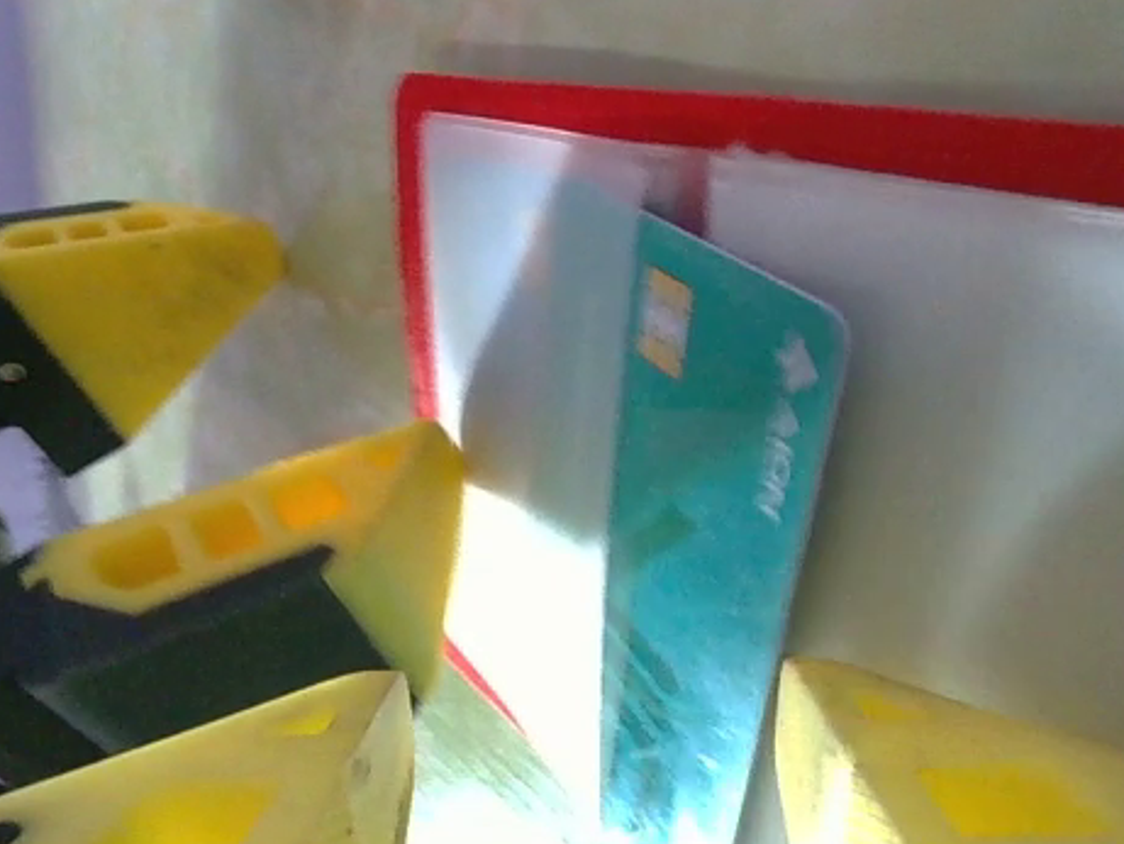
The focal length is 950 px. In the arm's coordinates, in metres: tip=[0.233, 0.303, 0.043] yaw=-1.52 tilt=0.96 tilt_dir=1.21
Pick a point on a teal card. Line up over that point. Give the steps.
Teal card: at (735, 357)
Going straight down, the gripper lands at: (779, 640)
Offset right in the image ≈ -0.004 m
Offset up in the image ≈ 0.033 m
Image right, in the arm's axes = (cos(yaw), sin(yaw)) = (cos(-1.52), sin(-1.52)) = (0.051, -0.999)
Image up, in the arm's axes = (-sin(yaw), cos(yaw)) = (0.999, 0.051)
Move = offset right × image right + offset up × image up = -0.004 × (0.051, -0.999) + 0.033 × (0.999, 0.051) = (0.033, 0.006) m
Target = tip + move = (0.233, 0.303) + (0.033, 0.006) = (0.266, 0.309) m
Length of the move = √(0.033² + 0.006²) = 0.034 m
Lined up before moving (within 0.02 m)? 0.034 ≥ 0.02, so no
